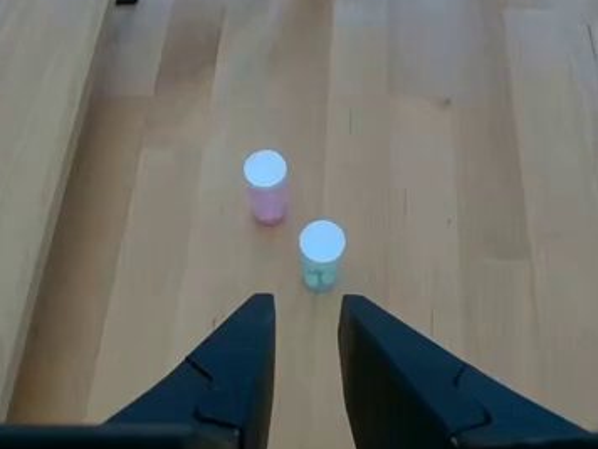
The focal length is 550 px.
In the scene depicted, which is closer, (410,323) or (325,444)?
(325,444)

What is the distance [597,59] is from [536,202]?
14.5 cm

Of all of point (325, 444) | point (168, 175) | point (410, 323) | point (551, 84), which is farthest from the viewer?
point (551, 84)

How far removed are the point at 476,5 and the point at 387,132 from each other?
15.2 centimetres

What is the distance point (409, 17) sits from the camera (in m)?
0.47

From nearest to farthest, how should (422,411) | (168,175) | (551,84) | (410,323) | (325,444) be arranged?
(422,411)
(325,444)
(410,323)
(168,175)
(551,84)

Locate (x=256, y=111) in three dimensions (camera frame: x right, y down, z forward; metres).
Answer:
(-0.035, -0.089, 0.429)

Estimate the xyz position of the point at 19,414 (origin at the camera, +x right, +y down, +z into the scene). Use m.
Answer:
(-0.179, 0.122, 0.333)

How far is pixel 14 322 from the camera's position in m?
0.31

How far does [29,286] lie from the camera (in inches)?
12.67

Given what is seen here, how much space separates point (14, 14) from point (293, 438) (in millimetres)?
377

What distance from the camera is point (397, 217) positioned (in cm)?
39.1

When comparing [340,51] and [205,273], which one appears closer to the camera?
[205,273]

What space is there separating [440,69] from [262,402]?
417 millimetres

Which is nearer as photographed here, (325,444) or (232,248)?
(325,444)

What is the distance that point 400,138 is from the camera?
419 millimetres

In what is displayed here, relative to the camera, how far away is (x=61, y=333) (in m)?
0.35

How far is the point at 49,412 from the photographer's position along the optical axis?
1.097 feet

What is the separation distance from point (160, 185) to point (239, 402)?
1.166 feet

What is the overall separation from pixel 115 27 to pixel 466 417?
48.4cm

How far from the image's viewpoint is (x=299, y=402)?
33.9cm

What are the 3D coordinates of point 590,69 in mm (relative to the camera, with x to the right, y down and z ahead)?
(230, -122, 445)

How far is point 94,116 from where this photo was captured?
0.43 metres
